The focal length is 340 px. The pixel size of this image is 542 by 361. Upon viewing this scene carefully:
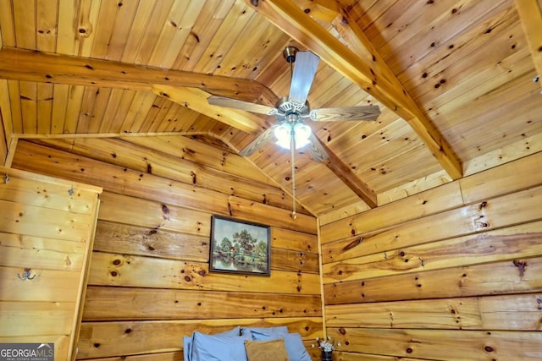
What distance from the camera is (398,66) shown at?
8.31 feet

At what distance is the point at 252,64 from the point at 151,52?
0.84 m

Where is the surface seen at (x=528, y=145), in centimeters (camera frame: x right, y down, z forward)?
(201, -27, 264)

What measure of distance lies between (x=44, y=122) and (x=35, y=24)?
106cm

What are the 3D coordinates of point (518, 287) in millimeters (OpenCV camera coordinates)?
(1855, 799, 2523)

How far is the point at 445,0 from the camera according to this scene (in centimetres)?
210

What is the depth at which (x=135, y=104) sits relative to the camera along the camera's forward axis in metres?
2.66

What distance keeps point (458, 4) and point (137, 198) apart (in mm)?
2825

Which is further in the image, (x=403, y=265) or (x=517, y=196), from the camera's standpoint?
(x=403, y=265)

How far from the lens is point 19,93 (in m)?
2.09

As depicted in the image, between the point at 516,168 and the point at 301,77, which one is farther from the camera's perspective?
the point at 516,168

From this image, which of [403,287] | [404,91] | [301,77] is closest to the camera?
[301,77]

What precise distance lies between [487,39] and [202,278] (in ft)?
9.60

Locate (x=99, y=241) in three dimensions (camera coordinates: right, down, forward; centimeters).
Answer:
(-138, 49, 271)

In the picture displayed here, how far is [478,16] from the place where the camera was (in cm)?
212

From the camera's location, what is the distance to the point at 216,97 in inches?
86.7

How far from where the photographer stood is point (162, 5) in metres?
1.78

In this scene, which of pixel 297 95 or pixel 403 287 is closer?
pixel 297 95

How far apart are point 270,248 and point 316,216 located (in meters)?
0.89

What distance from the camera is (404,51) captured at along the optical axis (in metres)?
2.43

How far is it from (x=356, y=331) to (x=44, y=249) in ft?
9.77

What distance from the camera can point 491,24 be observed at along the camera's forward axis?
2127 mm

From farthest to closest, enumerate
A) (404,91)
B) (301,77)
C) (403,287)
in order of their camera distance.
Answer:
(403,287) > (404,91) > (301,77)
